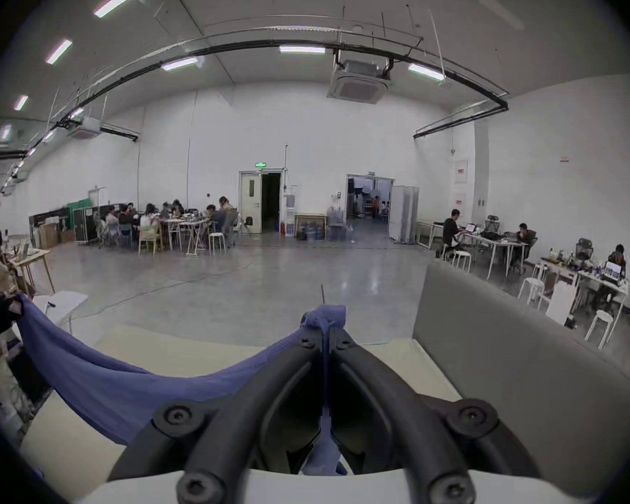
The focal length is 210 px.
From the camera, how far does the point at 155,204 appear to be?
20.378 ft

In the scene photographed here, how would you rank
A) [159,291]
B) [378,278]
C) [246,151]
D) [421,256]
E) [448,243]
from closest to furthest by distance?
[159,291] < [378,278] < [448,243] < [421,256] < [246,151]

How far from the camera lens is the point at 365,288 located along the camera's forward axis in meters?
3.084

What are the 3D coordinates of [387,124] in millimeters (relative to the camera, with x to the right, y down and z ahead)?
(2506, -4465, 6155)

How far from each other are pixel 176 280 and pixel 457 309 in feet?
11.969

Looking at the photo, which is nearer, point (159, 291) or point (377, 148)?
point (159, 291)

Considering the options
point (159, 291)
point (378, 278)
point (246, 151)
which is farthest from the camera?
point (246, 151)

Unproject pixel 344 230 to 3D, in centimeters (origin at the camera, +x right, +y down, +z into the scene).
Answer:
(87.9, -66.2, 627.8)

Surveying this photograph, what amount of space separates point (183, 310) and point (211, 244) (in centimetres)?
308.9

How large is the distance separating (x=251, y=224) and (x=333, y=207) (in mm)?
2727

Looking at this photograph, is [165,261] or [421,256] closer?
[165,261]

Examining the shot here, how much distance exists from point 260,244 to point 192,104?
19.045ft

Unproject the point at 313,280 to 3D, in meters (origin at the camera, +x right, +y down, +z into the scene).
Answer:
(-0.019, 0.460, 3.360)

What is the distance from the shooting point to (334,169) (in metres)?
6.515

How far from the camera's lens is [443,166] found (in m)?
6.622

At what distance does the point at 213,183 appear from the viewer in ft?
20.723

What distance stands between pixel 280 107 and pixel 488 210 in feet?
26.517

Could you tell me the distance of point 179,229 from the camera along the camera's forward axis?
4.464 meters

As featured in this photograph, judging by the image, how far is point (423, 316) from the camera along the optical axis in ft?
3.356

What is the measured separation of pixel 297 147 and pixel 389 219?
3.961 meters

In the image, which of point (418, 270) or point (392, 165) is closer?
point (418, 270)

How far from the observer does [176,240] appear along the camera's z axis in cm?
497.4

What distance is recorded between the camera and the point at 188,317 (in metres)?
2.017
